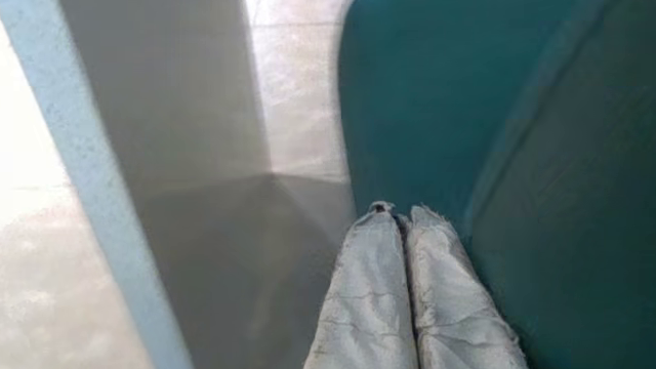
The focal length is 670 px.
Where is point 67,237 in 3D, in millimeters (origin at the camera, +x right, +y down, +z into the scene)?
(-477, 98, 1226)

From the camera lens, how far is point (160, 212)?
0.614 meters

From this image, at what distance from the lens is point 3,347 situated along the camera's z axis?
1025mm

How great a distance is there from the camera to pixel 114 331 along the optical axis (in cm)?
104.2

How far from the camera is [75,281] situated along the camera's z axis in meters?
1.134

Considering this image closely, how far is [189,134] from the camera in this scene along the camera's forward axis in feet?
2.379

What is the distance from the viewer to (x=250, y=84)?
1.127 meters

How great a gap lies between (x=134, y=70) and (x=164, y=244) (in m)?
0.159

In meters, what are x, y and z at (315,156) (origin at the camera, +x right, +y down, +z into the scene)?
(-0.025, -0.054, 1.362)

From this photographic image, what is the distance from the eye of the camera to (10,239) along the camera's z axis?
48.35 inches

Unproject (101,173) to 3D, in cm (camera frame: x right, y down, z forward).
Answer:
(-17.4, -0.7, 52.3)

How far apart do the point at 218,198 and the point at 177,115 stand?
18.6 cm

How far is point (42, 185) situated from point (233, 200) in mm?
601

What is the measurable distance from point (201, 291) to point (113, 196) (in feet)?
0.792

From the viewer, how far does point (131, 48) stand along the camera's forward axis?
0.564m

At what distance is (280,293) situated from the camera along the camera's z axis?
1.080 metres
